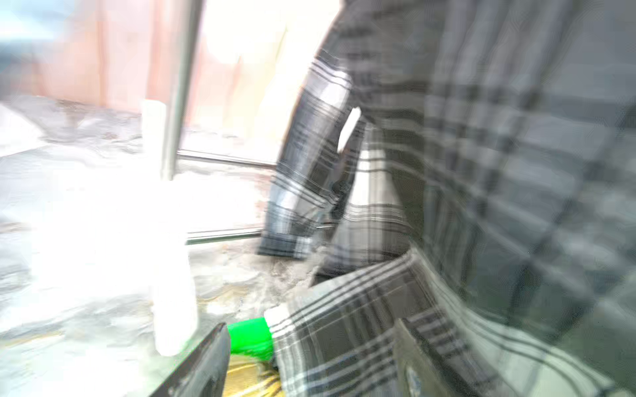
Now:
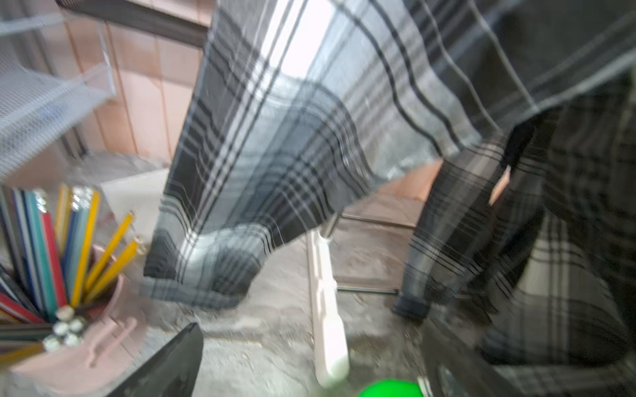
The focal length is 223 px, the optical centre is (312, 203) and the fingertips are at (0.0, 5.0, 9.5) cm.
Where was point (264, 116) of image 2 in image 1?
out of view
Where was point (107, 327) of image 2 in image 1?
out of view
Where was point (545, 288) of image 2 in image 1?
[366, 197]
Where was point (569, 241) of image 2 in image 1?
[383, 149]
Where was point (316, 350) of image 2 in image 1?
[156, 318]
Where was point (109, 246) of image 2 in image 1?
out of view
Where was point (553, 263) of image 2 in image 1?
[372, 172]
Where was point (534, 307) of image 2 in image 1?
[359, 217]
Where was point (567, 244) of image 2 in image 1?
[380, 152]
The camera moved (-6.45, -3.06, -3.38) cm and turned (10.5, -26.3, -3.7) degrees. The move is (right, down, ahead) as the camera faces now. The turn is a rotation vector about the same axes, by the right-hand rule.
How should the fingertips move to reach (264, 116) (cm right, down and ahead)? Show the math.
Match in image 1: out of view, so can't triangulate
Estimated depth: about 12.6 cm
Right of the camera: about -2.7 cm
Down from the camera: about -4.6 cm
Offset = (right, down, depth) - fingertips = (-2.7, -4.6, 12.6) - (0.0, 5.0, 9.5) = (-2.7, -9.6, 3.1) cm
Is that point where the fingertips would close? no
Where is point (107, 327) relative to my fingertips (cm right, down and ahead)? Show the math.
Match in image 1: out of view, so can't triangulate
Estimated depth: about 18.8 cm
Right of the camera: about -17.4 cm
Down from the camera: about 9.9 cm
Offset = (right, down, depth) - fingertips = (-17.4, 9.9, 18.8) - (0.0, 5.0, 9.5) = (-17.4, 4.9, 9.3) cm
Is that point where the fingertips would close? no
